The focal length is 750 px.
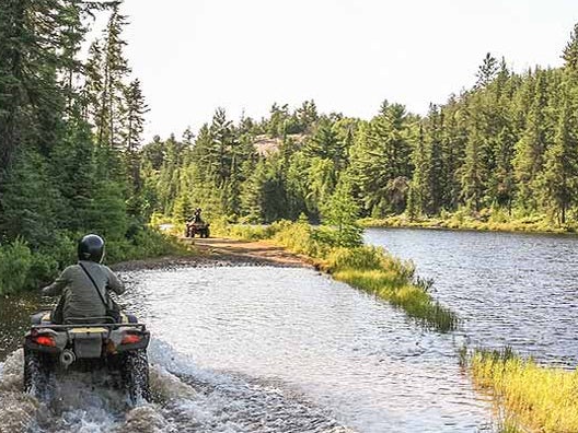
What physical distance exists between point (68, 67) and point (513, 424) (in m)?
28.9

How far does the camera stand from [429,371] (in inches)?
540

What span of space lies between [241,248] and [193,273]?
1536 centimetres

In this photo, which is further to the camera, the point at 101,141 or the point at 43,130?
the point at 101,141

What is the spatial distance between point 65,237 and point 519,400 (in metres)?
23.0

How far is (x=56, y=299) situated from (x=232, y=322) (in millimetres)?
6598

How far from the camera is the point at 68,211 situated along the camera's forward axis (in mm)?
33632

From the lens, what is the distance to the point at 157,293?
25128mm

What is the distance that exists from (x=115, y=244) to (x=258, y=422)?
2870cm

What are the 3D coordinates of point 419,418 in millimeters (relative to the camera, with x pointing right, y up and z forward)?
(1819, -2810, 10436)

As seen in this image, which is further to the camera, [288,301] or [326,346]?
[288,301]

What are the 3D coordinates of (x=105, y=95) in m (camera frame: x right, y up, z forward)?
(-13.39, 8.83, 54.82)

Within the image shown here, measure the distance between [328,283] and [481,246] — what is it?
108 ft

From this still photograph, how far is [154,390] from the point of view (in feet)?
35.3

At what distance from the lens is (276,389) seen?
11.8 meters

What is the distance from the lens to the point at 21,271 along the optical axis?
78.8 ft

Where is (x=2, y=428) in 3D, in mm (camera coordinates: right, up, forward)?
(-3411, -2525, 8948)

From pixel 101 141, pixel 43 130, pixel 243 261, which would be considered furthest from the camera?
pixel 101 141

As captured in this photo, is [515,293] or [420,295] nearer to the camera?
[420,295]

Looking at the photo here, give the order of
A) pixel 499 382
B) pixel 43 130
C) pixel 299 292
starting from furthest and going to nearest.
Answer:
pixel 43 130, pixel 299 292, pixel 499 382

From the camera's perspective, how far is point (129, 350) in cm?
925

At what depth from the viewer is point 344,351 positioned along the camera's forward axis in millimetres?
15397

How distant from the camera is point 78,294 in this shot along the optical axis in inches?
385
